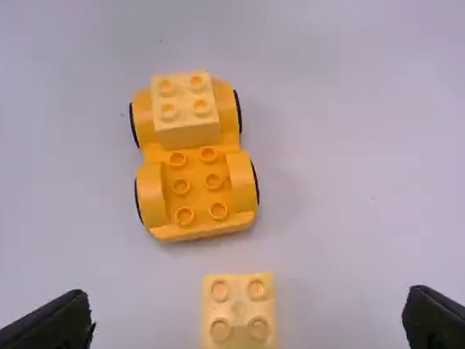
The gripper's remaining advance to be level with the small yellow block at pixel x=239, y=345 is 2.2 cm.
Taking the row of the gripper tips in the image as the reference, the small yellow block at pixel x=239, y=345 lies below it.
